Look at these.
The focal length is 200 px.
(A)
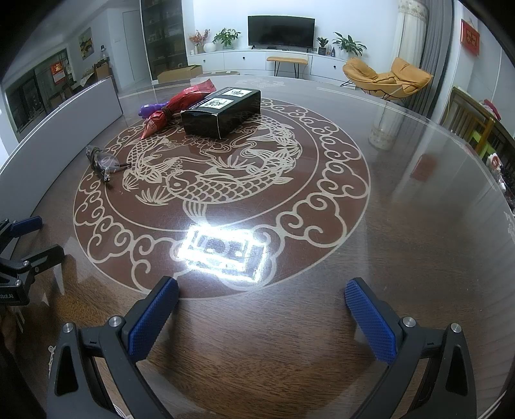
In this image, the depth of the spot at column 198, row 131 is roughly one hundred ninety-nine millimetres.
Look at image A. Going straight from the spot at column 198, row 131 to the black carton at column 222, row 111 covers thirty-nine millimetres.
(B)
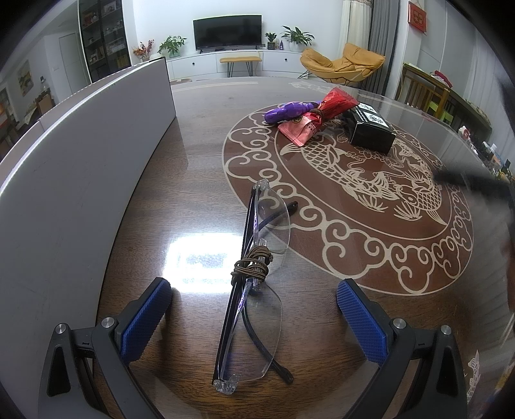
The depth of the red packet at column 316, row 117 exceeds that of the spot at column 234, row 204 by forty-six millimetres.
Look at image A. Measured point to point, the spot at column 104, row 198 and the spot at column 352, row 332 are two hundred thirty-four millimetres apart.
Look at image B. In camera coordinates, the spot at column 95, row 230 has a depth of one hundred thirteen millimetres.
